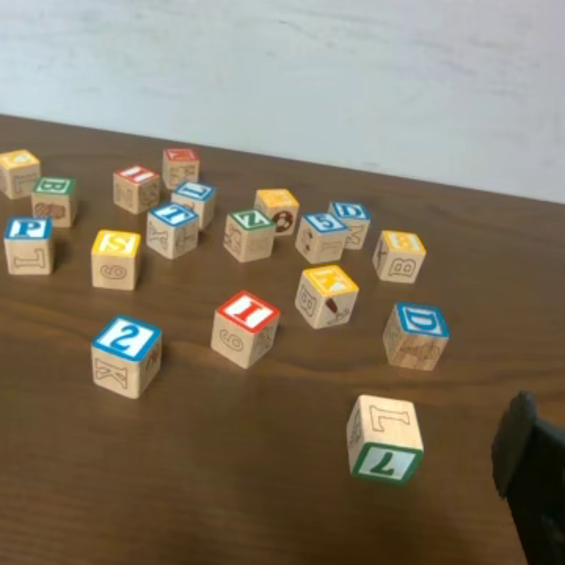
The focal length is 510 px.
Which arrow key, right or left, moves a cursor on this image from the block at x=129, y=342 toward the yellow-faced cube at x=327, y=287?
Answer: right
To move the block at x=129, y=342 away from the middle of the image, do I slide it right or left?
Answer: left
